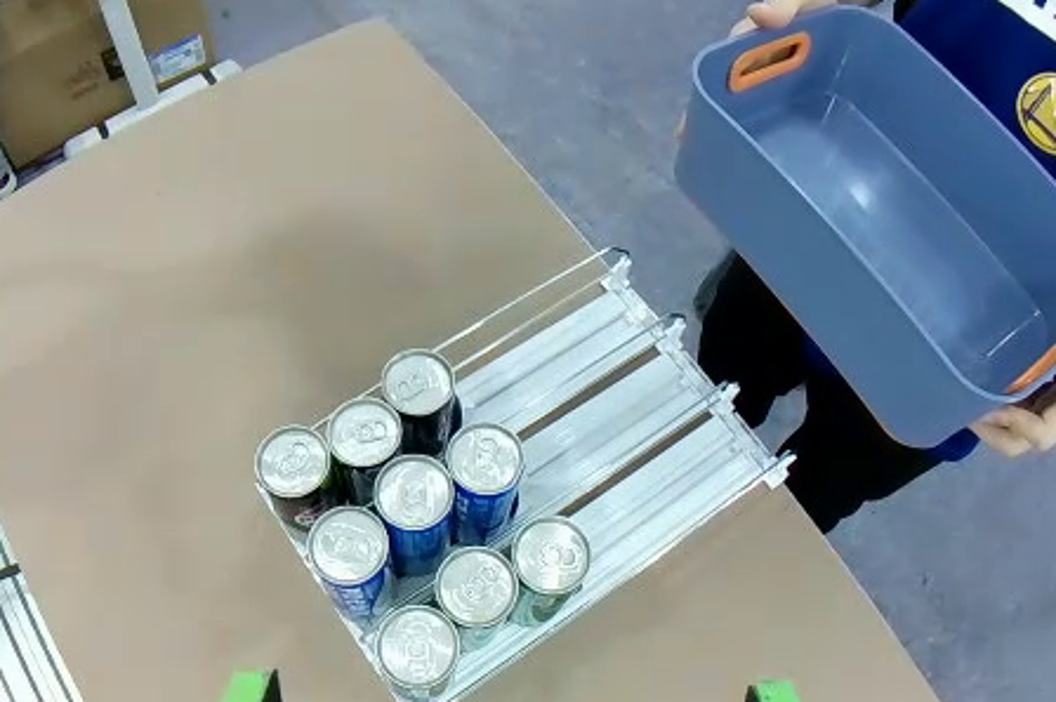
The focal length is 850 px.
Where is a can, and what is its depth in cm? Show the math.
Position in the image: (418, 510)
Edges: (380, 517), (451, 517)
Size in pixels = 451 − 380 = 71 px
Physical size ≈ 4.5 cm
Depth = focal length × physical size / size in pixels = 850 × 4.5 / 71 = 53.9 cm
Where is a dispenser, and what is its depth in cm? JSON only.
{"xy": [654, 380], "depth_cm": 73.7}
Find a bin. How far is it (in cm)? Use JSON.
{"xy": [901, 227], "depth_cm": 55.0}
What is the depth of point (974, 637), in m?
1.630
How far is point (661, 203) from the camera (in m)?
1.891
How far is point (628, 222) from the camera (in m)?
1.869
